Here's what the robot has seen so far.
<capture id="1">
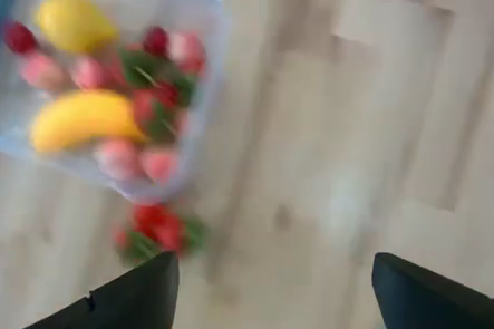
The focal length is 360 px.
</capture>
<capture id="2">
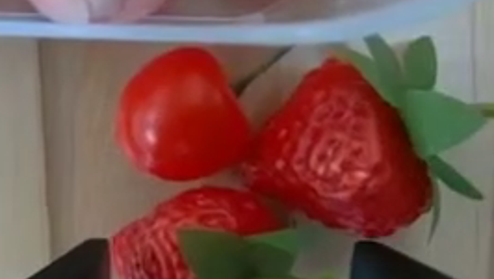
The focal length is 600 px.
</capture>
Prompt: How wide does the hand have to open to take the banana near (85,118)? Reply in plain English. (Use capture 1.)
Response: The banana near (85,118) is roughly 0.041 m across.

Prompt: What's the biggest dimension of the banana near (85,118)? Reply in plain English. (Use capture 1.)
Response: At full length, the banana near (85,118) measures close to 0.079 m.

